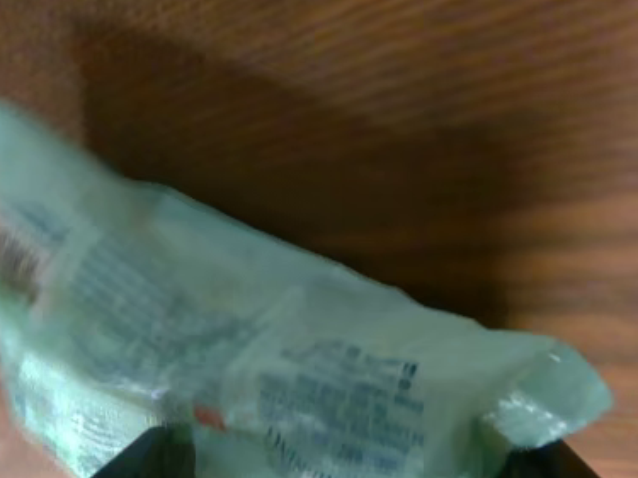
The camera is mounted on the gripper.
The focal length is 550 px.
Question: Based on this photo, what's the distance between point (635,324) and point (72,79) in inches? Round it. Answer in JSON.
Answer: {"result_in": 5}

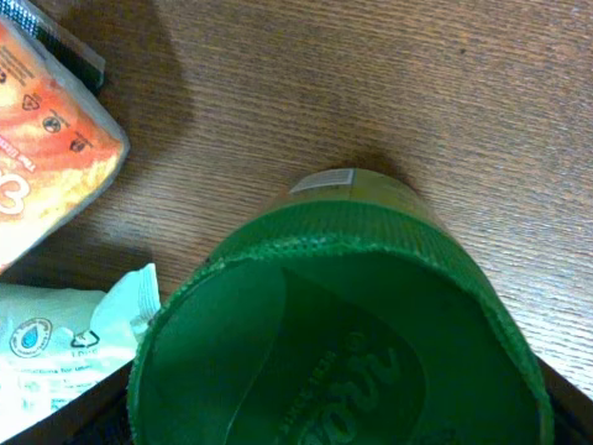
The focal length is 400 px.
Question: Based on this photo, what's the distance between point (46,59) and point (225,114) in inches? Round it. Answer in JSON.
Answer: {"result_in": 2}

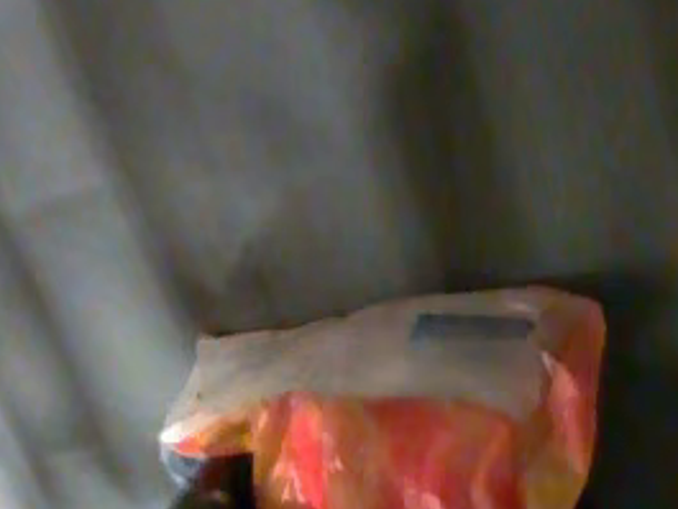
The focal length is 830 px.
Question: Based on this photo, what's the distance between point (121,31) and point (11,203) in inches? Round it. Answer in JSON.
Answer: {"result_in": 1}

